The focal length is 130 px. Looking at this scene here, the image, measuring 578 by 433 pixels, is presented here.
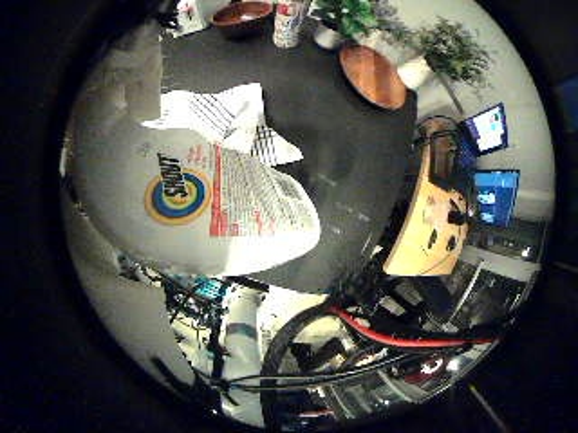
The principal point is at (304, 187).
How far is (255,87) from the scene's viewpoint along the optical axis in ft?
0.818

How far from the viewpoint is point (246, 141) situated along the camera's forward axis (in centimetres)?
23.0

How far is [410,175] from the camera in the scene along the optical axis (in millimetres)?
738

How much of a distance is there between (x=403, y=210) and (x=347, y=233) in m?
0.858

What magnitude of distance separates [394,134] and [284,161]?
1.218 feet

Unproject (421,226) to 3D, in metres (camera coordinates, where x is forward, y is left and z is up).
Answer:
(0.464, -0.501, -0.190)

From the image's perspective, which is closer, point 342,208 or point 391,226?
point 342,208

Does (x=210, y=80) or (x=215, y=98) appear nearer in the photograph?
(x=215, y=98)

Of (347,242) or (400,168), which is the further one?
(400,168)

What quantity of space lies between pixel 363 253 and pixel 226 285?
1.532 feet

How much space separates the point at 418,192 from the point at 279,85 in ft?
2.007

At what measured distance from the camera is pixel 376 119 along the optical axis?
14.42 inches

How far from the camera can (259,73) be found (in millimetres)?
276

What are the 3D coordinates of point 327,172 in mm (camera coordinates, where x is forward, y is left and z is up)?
(332, -50, 27)

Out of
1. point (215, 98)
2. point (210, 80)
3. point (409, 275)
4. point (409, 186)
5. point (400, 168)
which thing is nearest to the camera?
point (215, 98)

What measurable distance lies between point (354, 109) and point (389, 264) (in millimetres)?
563

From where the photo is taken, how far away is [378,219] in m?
0.379

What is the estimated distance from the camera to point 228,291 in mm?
333

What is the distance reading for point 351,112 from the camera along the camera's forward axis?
34.3 cm

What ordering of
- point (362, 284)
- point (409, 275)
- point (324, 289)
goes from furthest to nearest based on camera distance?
1. point (362, 284)
2. point (409, 275)
3. point (324, 289)

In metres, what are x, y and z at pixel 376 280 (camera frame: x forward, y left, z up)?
(1.049, -0.676, -0.953)

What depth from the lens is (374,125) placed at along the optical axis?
1.196 feet

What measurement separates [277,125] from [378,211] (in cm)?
37.1
